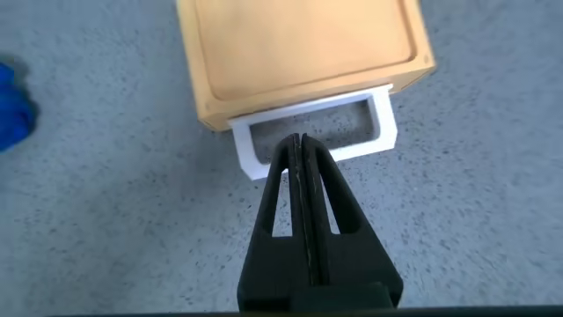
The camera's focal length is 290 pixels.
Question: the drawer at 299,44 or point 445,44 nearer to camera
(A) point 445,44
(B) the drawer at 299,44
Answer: B

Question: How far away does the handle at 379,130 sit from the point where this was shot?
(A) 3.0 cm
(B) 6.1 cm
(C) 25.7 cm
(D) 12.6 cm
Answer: C

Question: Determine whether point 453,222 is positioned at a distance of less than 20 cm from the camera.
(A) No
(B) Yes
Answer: A

